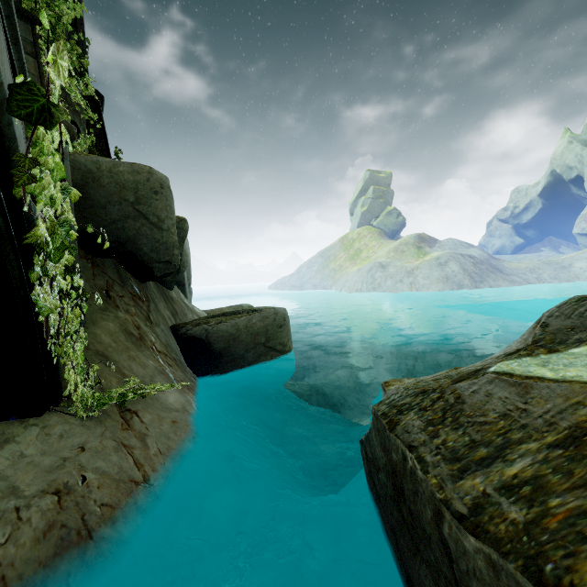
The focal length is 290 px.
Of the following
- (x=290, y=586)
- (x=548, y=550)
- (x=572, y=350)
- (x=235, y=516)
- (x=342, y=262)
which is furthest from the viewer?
(x=342, y=262)

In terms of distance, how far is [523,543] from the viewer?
3.83 feet

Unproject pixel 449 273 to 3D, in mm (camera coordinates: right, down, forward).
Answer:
(18116, -2284, 34000)

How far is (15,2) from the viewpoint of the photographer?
21.3 ft

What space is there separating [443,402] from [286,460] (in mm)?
4707

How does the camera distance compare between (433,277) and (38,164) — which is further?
(433,277)

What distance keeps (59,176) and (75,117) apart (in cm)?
895

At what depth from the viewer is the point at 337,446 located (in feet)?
25.0

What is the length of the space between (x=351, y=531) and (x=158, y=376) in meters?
4.22

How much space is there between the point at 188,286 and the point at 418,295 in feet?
84.8

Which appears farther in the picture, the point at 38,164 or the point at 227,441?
the point at 227,441

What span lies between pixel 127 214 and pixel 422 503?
24.0ft

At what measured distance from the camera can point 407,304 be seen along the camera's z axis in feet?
106

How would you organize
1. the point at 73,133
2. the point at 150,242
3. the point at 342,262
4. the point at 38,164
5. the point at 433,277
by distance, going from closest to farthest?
the point at 38,164, the point at 73,133, the point at 150,242, the point at 433,277, the point at 342,262

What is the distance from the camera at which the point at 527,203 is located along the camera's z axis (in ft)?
195

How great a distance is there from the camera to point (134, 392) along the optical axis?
13.1ft

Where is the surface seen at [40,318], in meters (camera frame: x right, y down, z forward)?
(-2.62, 0.26, 3.04)

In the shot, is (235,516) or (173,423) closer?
(235,516)

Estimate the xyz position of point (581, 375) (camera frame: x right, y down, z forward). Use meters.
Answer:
(1.92, 0.55, 1.95)

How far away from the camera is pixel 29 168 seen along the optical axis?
1.96 meters

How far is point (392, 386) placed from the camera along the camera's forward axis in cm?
582

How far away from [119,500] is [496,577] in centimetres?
364

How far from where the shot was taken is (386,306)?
3419cm
